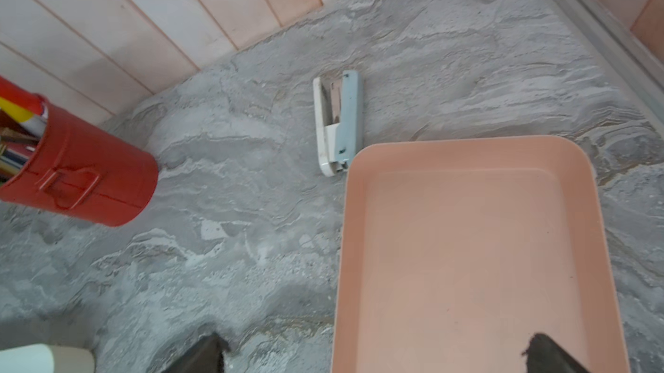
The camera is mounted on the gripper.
Jaw opening for the small grey-white stapler near (339, 123) in cm? Roughly is fine. 5cm.
Report the depth value at the small grey-white stapler near (339, 123). Give it in cm. Roughly is fine. 31cm.
Give me a length estimate for the small grey-white stapler near (339, 123). Give it in cm. Roughly is fine. 9cm.
